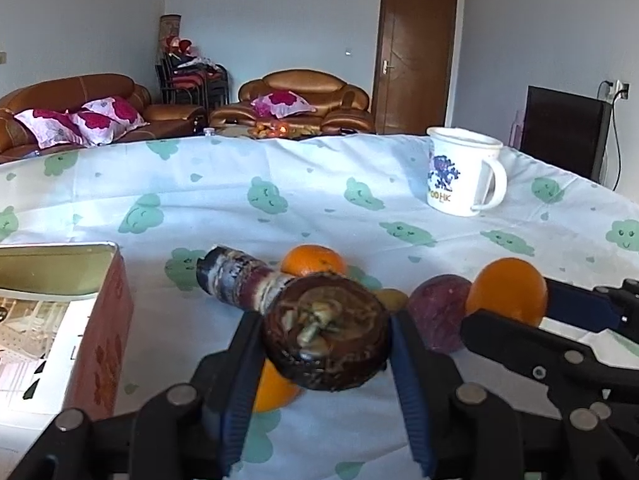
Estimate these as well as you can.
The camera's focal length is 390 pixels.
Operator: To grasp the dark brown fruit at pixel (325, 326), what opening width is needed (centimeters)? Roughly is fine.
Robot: 4 cm.
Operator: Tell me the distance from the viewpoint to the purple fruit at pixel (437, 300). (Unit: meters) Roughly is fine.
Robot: 0.21 m.
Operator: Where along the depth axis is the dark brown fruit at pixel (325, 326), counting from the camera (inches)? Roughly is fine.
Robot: 4 in.
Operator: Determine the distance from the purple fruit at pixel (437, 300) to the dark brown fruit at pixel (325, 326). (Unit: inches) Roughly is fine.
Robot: 5 in.
